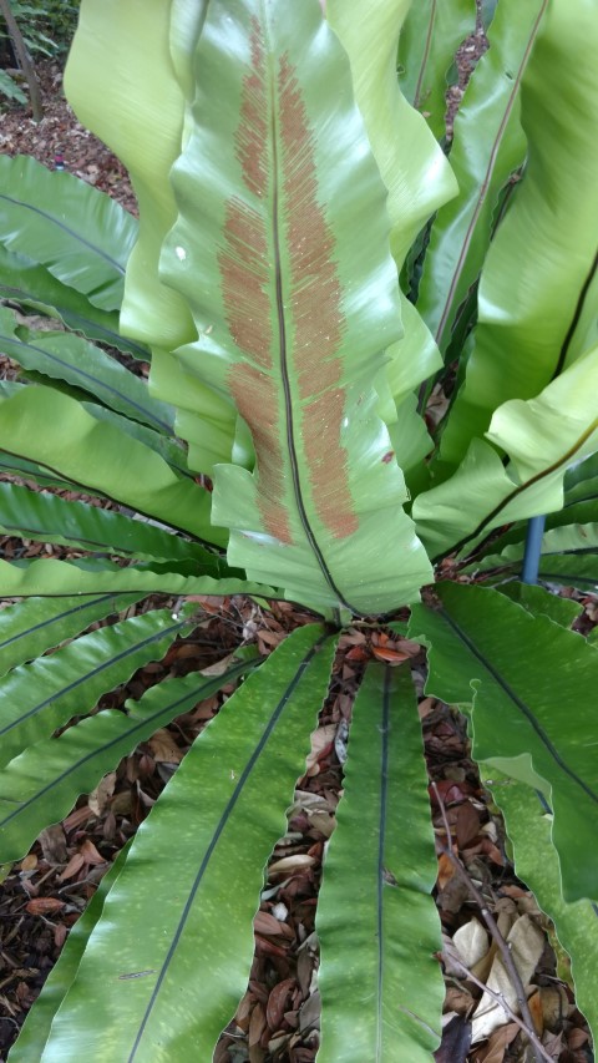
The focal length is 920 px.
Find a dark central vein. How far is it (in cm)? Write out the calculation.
Position in the image: (285, 376)
Endpoints: (270, 96), (353, 612)
Size in the image = sqrt((353 - 270)^2 + (612 - 96)^2) = 523 px
Actual size ≈ 44.2 cm
Depth = focal length * actual size / size in the image = 920 * 44.2 / 523 = 77.8 cm
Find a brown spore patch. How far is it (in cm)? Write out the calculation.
Position in the image: (315, 314)
Endpoints: (285, 56), (338, 535)
Size in the image = sqrt((338 - 285)^2 + (535 - 56)^2) = 482 px
Actual size ≈ 37.3 cm
Depth = focal length * actual size / size in the image = 920 * 37.3 / 482 = 71.2 cm
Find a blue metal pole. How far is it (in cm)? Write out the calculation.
Position in the image: (532, 550)
Endpoints: (528, 582), (537, 517)
Size in the image = sqrt((537 - 528)^2 + (582 - 517)^2) = 66 px
Actual size ≈ 7.7 cm
Depth = focal length * actual size / size in the image = 920 * 7.7 / 66 = 107.3 cm
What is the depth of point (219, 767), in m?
1.00
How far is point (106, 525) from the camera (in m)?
1.25
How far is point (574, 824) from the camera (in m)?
0.73
